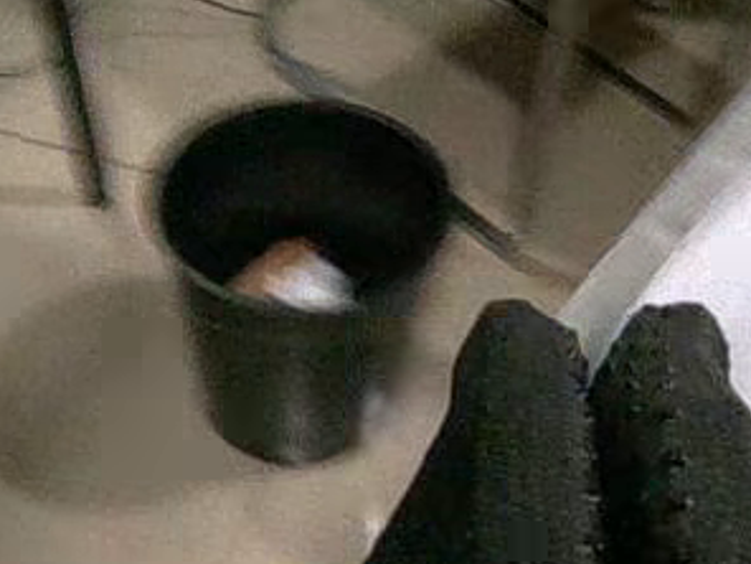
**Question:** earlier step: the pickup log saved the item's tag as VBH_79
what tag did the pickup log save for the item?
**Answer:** the item's tag was saved as VBH_79.

**Question:** What's the overall length of the bin at 303,265?
**Answer:** ~318 millimetres

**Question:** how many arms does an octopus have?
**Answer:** eight arms

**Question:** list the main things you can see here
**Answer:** black bin, orange and white item, gripper fingers, floor, white surface, dark cables or poles

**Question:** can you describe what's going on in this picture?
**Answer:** a round black bin stands on a beige floor with something orange-brown and white inside it. two dark, textured gripper fingers reach in from the lower right, next to a pale flat-edged surface. there are some dark thin lines or cables in the background, and the image is pretty blurry.

